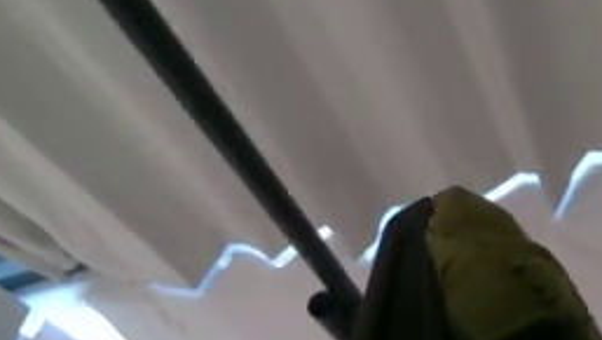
* **point (19,26) depth:** 1.26m.
* **distance point (19,26) to point (486,144):** 0.82m.
* **point (455,148) depth:** 1.43m.
* **range point (415,153) to point (153,291):** 0.72m.
